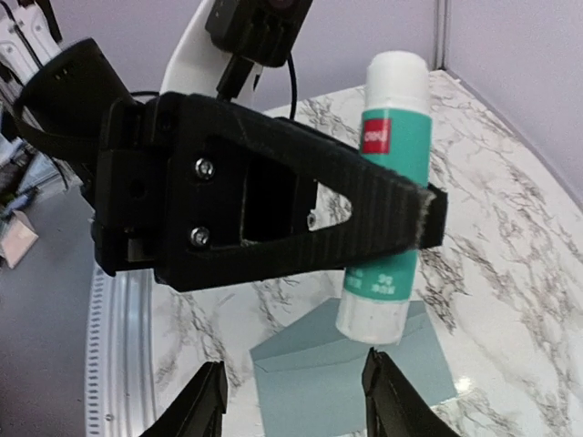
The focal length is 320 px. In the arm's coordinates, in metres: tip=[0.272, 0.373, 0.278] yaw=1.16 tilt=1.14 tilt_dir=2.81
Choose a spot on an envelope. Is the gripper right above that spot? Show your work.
Envelope: pixel (308, 366)
Going straight down, the gripper lands at: (331, 412)
Offset right in the image ≈ -0.024 m
Offset up in the image ≈ 0.057 m
Image right, in the arm's axes = (cos(yaw), sin(yaw)) = (cos(1.16), sin(1.16)) = (0.399, 0.917)
Image up, in the arm's axes = (-sin(yaw), cos(yaw)) = (-0.917, 0.399)
Move = offset right × image right + offset up × image up = -0.024 × (0.399, 0.917) + 0.057 × (-0.917, 0.399) = (-0.062, 0.001) m
New position = tip + move = (0.272, 0.373) + (-0.062, 0.001) = (0.210, 0.374) m
Length of the move = √((-0.062)² + 0.001²) = 0.062 m
Lined up (within 0.02 m)? 0.062 ≥ 0.02, so no
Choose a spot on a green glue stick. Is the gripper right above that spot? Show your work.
Green glue stick: pixel (395, 141)
Going straight down, the gripper lands at: (331, 412)
Offset right in the image ≈ 0.037 m
Offset up in the image ≈ 0.040 m
Image right, in the arm's axes = (cos(yaw), sin(yaw)) = (cos(1.16), sin(1.16)) = (0.399, 0.917)
Image up, in the arm's axes = (-sin(yaw), cos(yaw)) = (-0.917, 0.399)
Move = offset right × image right + offset up × image up = 0.037 × (0.399, 0.917) + 0.040 × (-0.917, 0.399) = (-0.022, 0.050) m
New position = tip + move = (0.272, 0.373) + (-0.022, 0.050) = (0.250, 0.423) m
Length of the move = √((-0.022)² + 0.050²) = 0.055 m
Lined up (within 0.02 m)? 0.055 ≥ 0.02, so no
